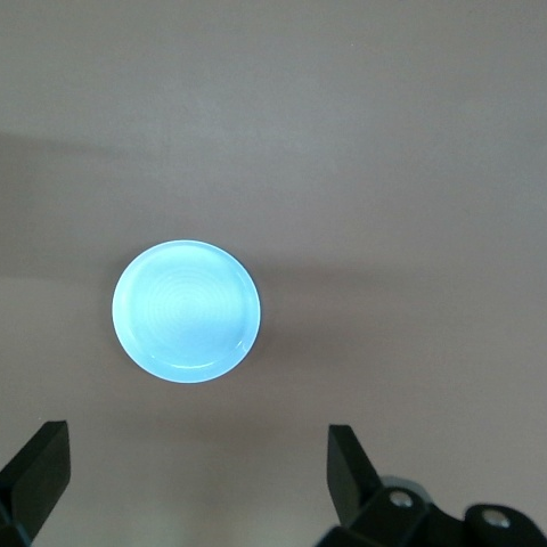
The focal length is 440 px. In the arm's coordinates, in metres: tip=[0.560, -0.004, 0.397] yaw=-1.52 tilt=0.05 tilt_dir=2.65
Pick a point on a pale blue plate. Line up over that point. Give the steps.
Pale blue plate: pixel (185, 301)
Going straight down, the gripper lands at: (228, 271)
Error right in the picture ≈ -0.057 m
Error up in the picture ≈ -0.038 m
Picture right, in the arm's axes = (cos(yaw), sin(yaw)) = (cos(-1.52), sin(-1.52)) = (0.051, -0.999)
Picture up, in the arm's axes = (-sin(yaw), cos(yaw)) = (0.999, 0.051)
Move = error right × picture right + error up × picture up = -0.057 × (0.051, -0.999) + (-0.038) × (0.999, 0.051) = (-0.041, 0.055) m
Goal = tip + move = (0.560, -0.004) + (-0.041, 0.055) = (0.519, 0.051) m
Length of the move = √((-0.041)² + 0.055²) = 0.069 m
Lined up to begin with (within 0.02 m)? 0.069 ≥ 0.02, so no
